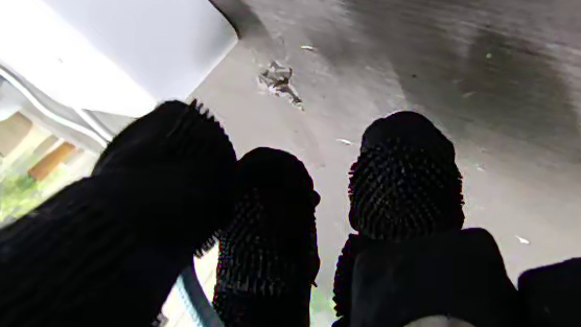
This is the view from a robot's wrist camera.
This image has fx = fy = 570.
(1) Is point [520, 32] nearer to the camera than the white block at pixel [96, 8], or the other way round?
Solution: That would be point [520, 32].
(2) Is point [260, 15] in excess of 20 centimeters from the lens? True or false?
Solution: false
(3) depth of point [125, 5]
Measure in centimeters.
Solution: The camera is 13.6 centimeters from point [125, 5].
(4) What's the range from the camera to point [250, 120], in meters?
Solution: Roughly 0.224 meters from the viewpoint.
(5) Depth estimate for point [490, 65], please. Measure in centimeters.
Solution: Roughly 9.4 centimeters from the viewpoint.
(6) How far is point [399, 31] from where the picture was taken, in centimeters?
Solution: Roughly 10.3 centimeters.
